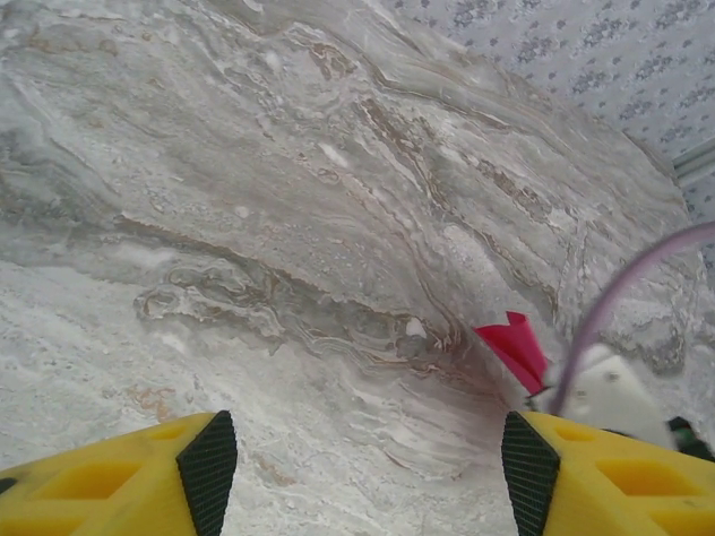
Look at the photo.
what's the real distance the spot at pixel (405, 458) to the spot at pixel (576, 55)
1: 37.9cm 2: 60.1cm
2: 60.1cm
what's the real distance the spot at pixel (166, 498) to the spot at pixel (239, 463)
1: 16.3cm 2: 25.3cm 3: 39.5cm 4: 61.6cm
2: 25.3cm
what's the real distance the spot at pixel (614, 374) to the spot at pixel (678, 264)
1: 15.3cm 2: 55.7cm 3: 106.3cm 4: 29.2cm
2: 55.7cm
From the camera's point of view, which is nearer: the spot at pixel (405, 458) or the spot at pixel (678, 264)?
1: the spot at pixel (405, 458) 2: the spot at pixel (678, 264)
1: the spot at pixel (405, 458)
